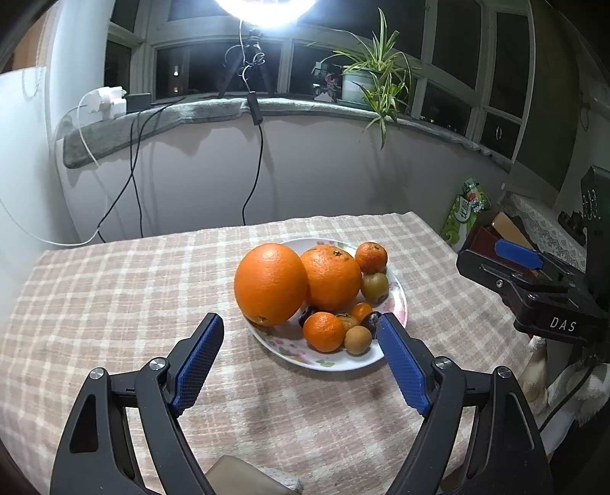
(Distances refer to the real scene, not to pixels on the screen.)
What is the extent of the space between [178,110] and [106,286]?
0.326 meters

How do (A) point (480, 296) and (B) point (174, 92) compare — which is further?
(B) point (174, 92)

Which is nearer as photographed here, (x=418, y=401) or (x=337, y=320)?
(x=418, y=401)

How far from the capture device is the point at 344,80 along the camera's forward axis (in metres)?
0.478

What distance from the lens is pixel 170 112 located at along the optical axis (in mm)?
329

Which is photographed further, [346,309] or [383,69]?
[383,69]

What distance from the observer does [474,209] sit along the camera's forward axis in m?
0.613

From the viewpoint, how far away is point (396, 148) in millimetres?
525

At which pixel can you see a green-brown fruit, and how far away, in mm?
(374, 286), 236 mm

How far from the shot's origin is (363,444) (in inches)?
5.49

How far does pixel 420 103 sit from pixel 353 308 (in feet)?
5.142

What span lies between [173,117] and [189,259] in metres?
0.276

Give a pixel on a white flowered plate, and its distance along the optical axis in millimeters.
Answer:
(342,363), 178 millimeters

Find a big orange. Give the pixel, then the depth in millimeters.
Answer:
[270, 283], 177 millimeters

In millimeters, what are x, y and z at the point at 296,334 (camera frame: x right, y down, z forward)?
(-4, 80, 218)

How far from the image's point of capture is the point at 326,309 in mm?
230

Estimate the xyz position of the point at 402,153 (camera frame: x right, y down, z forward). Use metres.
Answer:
(0.270, -0.264, 0.538)

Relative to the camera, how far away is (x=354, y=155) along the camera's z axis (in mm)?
511

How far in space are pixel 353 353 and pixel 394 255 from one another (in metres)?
0.212

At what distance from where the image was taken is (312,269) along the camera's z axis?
0.224 metres
